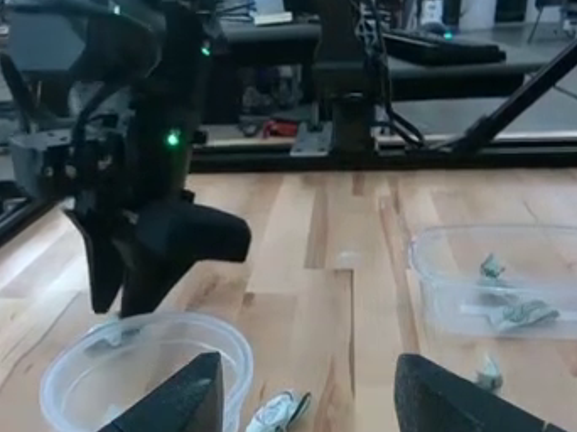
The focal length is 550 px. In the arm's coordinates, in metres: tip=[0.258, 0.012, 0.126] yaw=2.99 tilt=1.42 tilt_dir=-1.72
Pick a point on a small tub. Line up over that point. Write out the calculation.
Small tub: at (572, 269)
Where the gripper would land: below the image
Error right in the image ~ 0.228 m
Error up in the image ~ 0.294 m
Image right, in the arm's axes = (cos(yaw), sin(yaw)) = (cos(2.99), sin(2.99)) = (-0.989, 0.151)
Image up, in the arm's axes = (-sin(yaw), cos(yaw)) = (-0.151, -0.989)
Move = error right * image right + error up * image up = 0.228 * (-0.989, 0.151) + 0.294 * (-0.151, -0.989) = (-0.270, -0.256) m
Goal = tip + move = (0.258, 0.012) + (-0.270, -0.256) = (-0.012, -0.244) m
Distance to move = sqrt((-0.270)**2 + (-0.256)**2) = 0.372 m
Already lined up (within 0.02 m)? 0.372 >= 0.02, so no
